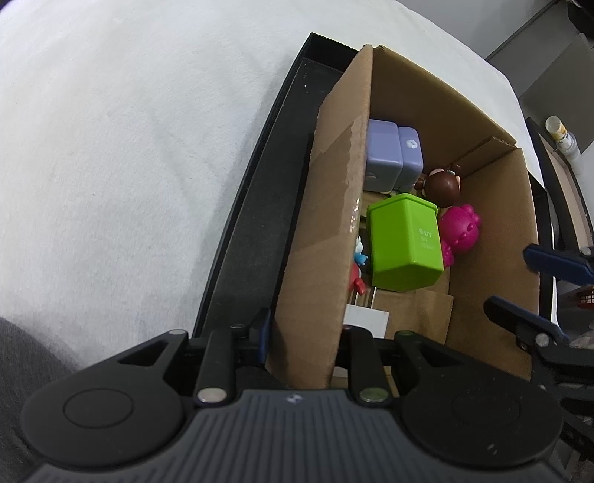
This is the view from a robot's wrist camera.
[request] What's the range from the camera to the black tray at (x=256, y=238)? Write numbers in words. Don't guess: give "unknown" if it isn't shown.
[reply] one hundred seventy-six millimetres
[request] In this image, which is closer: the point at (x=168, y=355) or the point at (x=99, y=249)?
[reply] the point at (x=168, y=355)
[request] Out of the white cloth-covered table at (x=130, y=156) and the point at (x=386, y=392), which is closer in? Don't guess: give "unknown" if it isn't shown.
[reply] the point at (x=386, y=392)
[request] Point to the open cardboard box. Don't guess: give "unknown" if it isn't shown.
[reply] (x=327, y=230)
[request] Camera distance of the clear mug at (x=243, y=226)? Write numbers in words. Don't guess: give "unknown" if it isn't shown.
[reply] unknown
